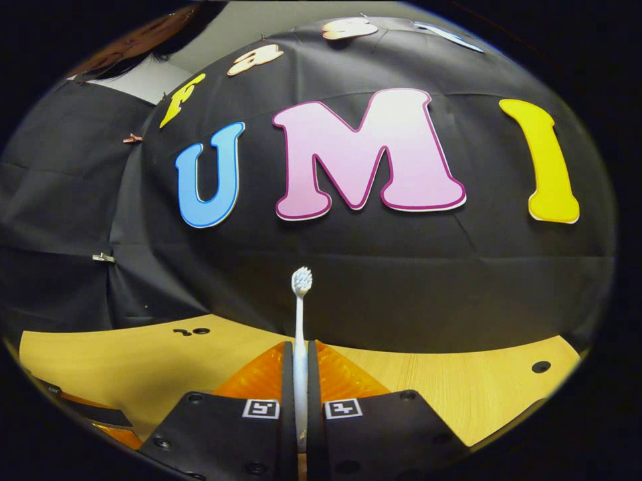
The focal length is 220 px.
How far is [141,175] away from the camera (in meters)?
0.68

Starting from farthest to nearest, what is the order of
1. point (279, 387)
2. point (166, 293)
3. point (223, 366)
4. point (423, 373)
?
point (166, 293)
point (223, 366)
point (423, 373)
point (279, 387)

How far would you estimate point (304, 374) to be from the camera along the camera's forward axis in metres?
0.09

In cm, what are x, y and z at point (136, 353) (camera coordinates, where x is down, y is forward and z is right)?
(29.9, 28.7, -41.9)

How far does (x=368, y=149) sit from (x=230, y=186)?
13.23 inches

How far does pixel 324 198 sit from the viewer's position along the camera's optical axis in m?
0.39

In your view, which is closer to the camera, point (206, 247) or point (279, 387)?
point (279, 387)

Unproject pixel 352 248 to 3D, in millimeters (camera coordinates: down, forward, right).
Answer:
(17, 382, 56)

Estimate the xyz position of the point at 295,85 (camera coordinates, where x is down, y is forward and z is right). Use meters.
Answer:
(-0.452, 0.407, -0.050)

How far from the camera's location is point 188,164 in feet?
1.76

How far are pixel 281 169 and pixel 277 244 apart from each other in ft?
0.60

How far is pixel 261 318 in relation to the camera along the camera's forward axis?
0.55 meters

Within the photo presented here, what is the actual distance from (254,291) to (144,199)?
0.69m

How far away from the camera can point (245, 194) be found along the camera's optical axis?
46.4cm

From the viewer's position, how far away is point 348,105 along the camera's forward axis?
14.20 inches

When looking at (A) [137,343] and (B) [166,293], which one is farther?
(B) [166,293]

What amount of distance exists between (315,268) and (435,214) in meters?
0.25

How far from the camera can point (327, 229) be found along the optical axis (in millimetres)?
396

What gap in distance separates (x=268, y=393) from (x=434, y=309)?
0.35m

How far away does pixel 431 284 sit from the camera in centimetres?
33.0

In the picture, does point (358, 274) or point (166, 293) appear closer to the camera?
point (358, 274)

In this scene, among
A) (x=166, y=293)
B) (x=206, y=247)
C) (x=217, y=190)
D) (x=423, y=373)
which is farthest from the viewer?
(x=166, y=293)

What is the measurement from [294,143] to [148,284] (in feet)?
2.66
